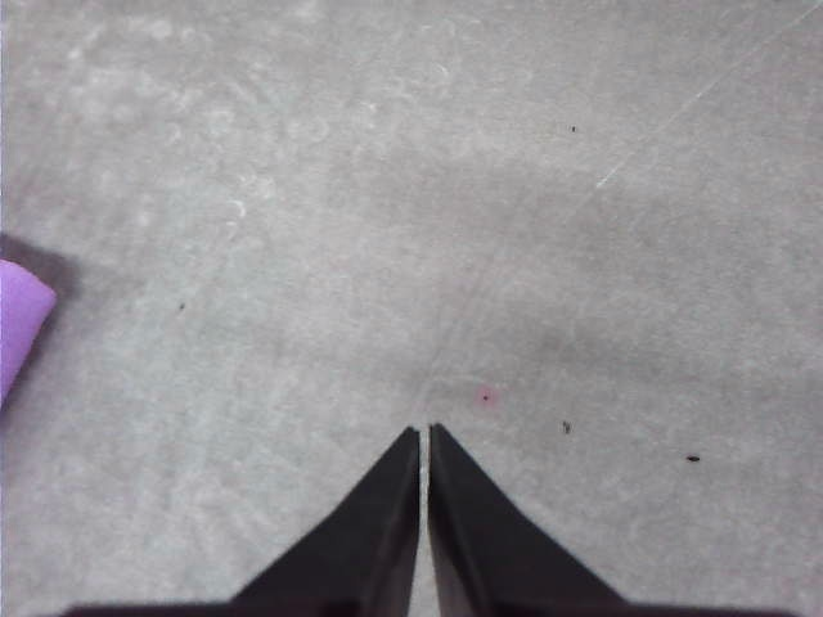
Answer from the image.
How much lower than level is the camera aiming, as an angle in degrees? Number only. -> 72
